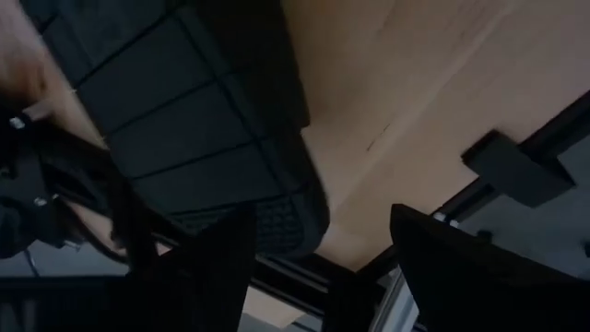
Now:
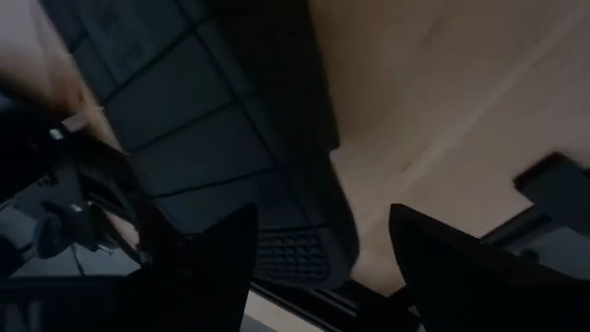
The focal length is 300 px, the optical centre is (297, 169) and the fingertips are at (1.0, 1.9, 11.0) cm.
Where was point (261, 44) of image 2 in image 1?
[238, 30]
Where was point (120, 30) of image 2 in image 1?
[95, 13]
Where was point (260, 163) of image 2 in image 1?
[237, 137]
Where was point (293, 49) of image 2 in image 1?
[267, 35]
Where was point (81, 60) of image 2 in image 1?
[51, 41]
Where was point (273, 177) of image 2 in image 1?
[251, 149]
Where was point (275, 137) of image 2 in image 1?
[253, 113]
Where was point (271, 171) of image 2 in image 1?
[248, 145]
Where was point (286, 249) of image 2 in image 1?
[263, 219]
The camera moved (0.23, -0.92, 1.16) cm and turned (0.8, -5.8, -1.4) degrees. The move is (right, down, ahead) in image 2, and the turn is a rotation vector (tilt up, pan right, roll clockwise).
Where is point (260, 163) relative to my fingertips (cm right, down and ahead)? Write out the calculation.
In image 1: (237, 137)
Lens distortion: small
Corrected for the turn = (237, 137) rotated by (-0.8, 5.8, 1.4) degrees = (269, 141)
Shift in y = 141 − 163 = -22 px
Pixels from centre = 141 − 169 = -28 px
Depth = (focal length × move down − pixels from centre × move ahead) / shift = (300 × (-0.92) − (-28) × 1.16) / (-22) = (-276 − (-32.48)) / (-22) = -243.52 / (-22) = 11.1 cm
Right of the camera = (x − centre x) × depth / focal length = (260 − 297) × 11.1 / 300 = -1.4 cm
Down from the camera = (y − centre y) × depth / focal length = (163 − 169) × 11.1 / 300 = -0.2 cm
From the fingertips = (right, down, depth) − fingertips = (-1.4, -0.2, 11.1) − (1.0, 1.9, 11.0) = (-2.4, -2.1, 0.1) cm
Would closing now pinch that exact spot? no
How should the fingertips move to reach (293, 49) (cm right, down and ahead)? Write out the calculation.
In image 1: (267, 35)
Lens distortion: small
Corrected for the turn = (267, 35) rotated by (-0.8, 5.8, 1.4) degrees = (301, 40)
Shift in y = 40 − 49 = -9 px, too small to triangulate
Depth by eye ≈ 11.2 cm
Right of the camera = (x − centre x) × depth / focal length = (293 − 297) × 11.2 / 300 = -0.1 cm
Down from the camera = (y − centre y) × depth / focal length = (49 − 169) × 11.2 / 300 = -4.5 cm
From the fingertips = (right, down, depth) − fingertips = (-0.1, -4.5, 11.2) − (1.0, 1.9, 11.0) = (-1.1, -6.4, 0.2) cm
Would closing now pinch that exact spot? no
